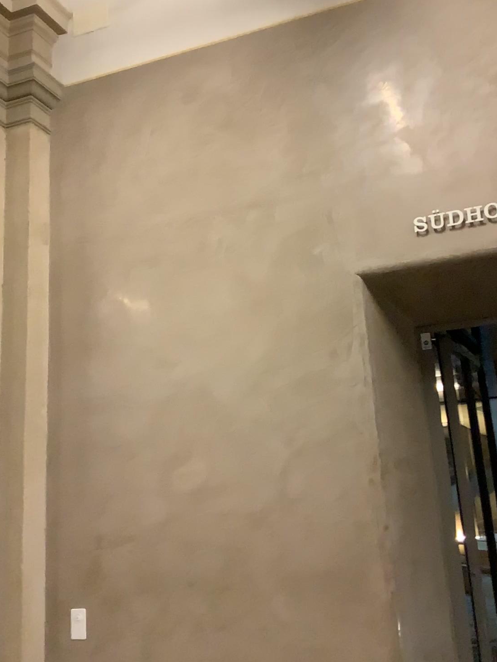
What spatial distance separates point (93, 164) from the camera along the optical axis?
4.22m

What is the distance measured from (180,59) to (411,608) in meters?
3.16

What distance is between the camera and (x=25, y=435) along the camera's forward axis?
386 centimetres

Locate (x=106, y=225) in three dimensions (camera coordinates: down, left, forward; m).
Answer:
(-0.60, 0.81, 4.11)

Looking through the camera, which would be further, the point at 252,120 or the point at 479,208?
the point at 252,120

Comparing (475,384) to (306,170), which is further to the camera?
(475,384)

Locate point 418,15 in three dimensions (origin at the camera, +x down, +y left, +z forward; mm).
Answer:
(-1616, -869, 3608)

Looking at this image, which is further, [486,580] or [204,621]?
[486,580]

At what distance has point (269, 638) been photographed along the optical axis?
3344 mm

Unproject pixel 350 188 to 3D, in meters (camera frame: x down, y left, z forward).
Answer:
(-0.72, -0.51, 3.59)

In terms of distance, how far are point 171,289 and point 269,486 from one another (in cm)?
116

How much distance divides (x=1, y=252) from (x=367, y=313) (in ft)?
6.72

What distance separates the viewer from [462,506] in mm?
4326

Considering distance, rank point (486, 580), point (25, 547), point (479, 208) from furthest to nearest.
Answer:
1. point (486, 580)
2. point (25, 547)
3. point (479, 208)

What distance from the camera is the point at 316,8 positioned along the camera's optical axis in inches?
151

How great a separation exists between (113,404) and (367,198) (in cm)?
171

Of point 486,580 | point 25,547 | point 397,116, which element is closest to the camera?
point 397,116

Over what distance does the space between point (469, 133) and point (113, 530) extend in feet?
8.69

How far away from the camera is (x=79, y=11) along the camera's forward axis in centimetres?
448

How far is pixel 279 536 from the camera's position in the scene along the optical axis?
3.41m

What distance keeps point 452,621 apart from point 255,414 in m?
1.42

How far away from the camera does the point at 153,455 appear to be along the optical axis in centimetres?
373

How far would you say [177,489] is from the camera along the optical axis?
365cm
